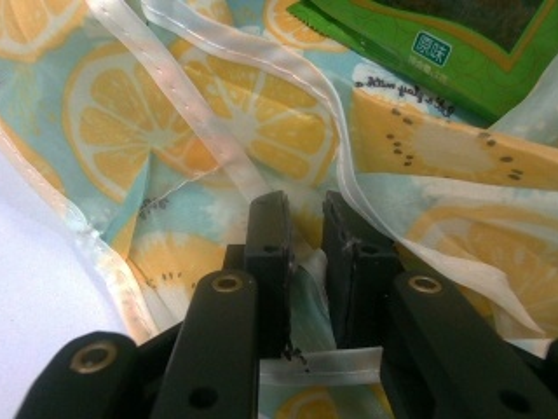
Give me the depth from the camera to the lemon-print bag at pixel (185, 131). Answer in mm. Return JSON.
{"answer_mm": 112}
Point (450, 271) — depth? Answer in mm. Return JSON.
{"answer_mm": 92}
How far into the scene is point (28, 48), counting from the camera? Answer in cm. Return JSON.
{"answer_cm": 11.0}
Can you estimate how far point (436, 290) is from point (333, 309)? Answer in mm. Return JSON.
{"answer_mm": 24}
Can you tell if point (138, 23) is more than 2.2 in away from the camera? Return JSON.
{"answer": true}
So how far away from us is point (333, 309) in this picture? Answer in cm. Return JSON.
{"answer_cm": 8.6}
